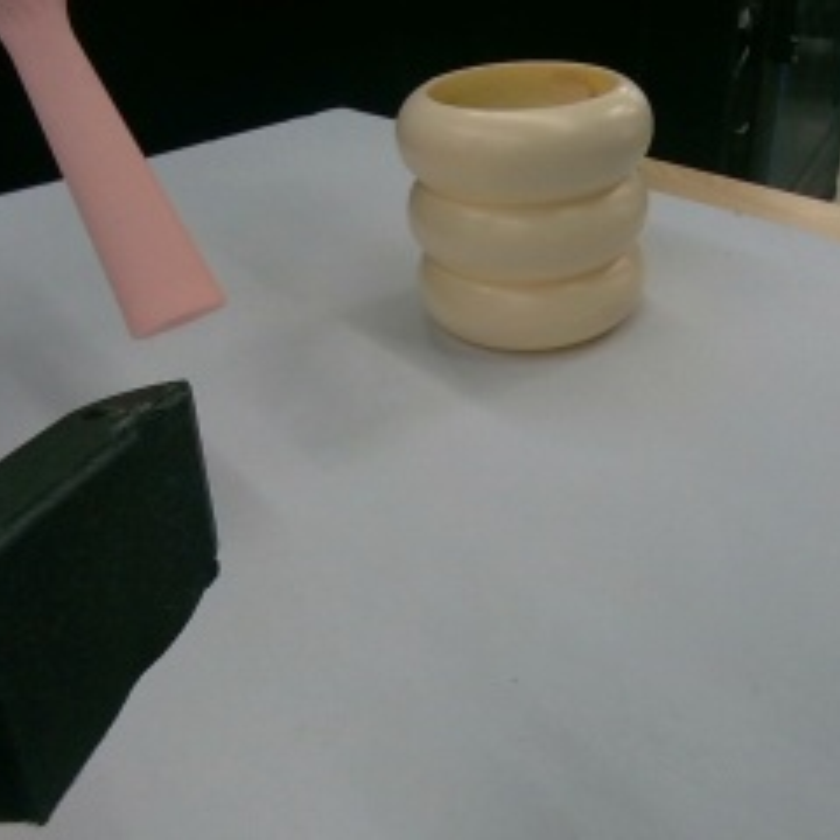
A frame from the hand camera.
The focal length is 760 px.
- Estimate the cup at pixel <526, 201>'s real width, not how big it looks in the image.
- 9.7 centimetres.
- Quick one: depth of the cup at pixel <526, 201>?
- 28.4 centimetres.
